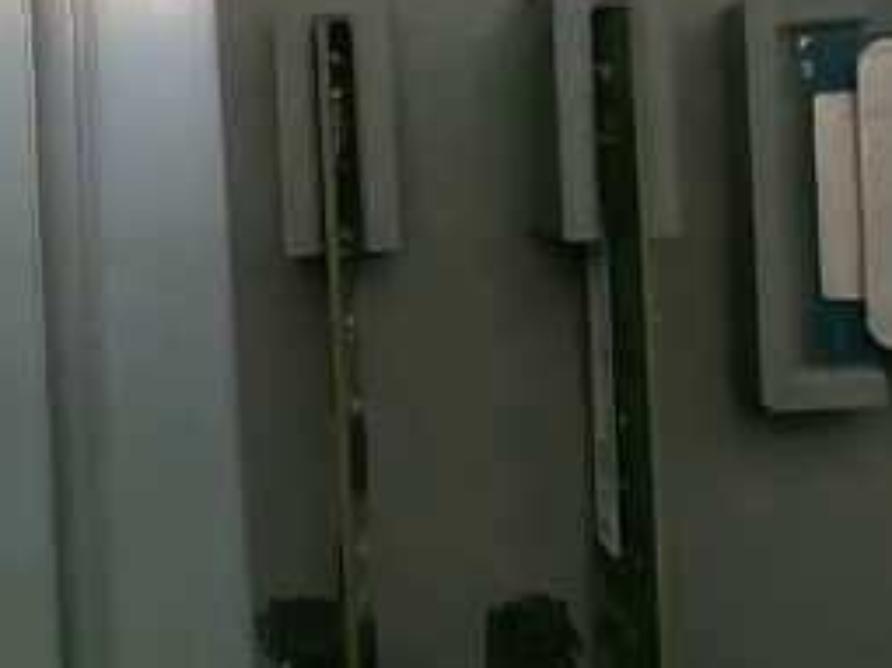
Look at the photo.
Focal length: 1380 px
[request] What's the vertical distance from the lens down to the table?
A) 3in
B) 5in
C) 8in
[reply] C
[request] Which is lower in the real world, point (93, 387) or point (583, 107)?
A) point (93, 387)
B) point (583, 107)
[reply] A
